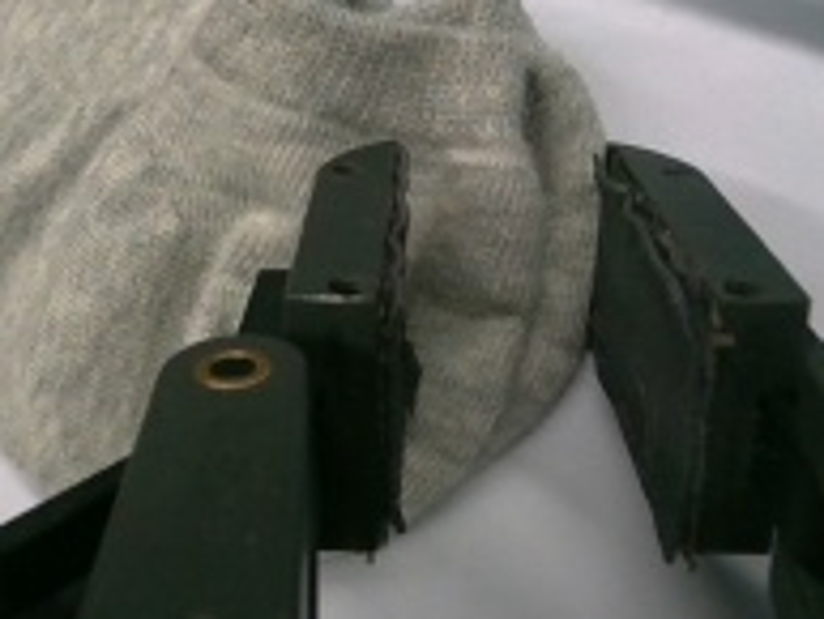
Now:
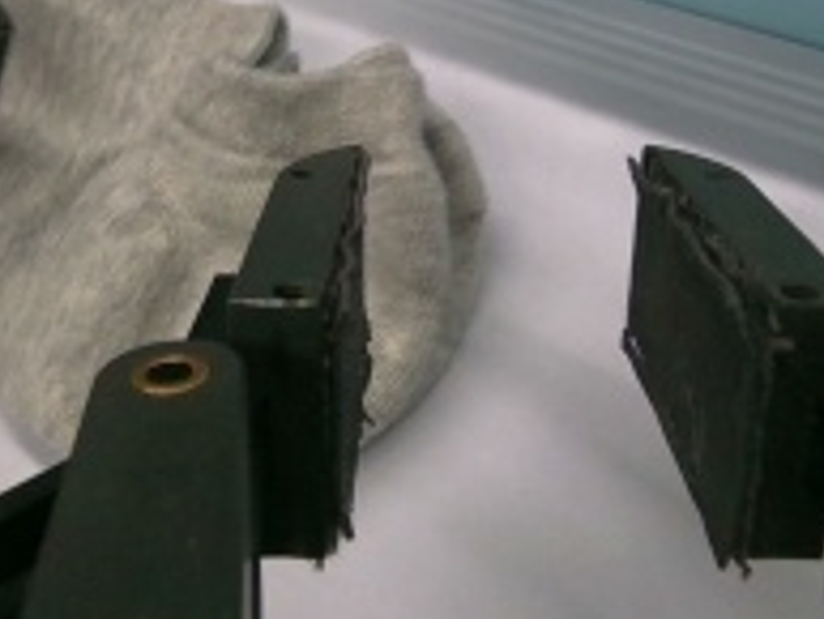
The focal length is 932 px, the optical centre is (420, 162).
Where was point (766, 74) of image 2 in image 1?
out of view
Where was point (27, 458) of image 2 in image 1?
hidden
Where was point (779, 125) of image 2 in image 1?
out of view
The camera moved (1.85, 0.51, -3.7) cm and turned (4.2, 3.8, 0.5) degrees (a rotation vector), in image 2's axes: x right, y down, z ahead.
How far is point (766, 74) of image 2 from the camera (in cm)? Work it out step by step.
Same point in image 1: out of view, so can't triangulate
Depth ≈ 15.9 cm
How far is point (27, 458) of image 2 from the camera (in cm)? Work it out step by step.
Same point in image 1: hidden, so can't triangulate
Depth ≈ 13.9 cm
